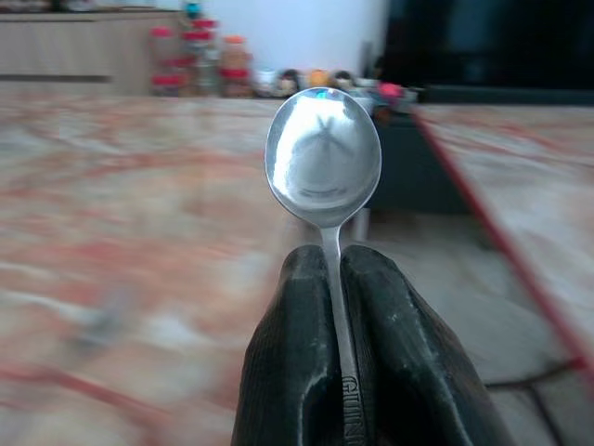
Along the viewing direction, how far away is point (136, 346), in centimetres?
23.3 cm
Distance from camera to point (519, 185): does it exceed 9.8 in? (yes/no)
Yes
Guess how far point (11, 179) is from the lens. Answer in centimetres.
45.1 cm
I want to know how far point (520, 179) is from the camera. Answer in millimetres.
474 mm
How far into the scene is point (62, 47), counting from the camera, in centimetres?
105.9 cm
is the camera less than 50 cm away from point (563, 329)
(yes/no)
Yes
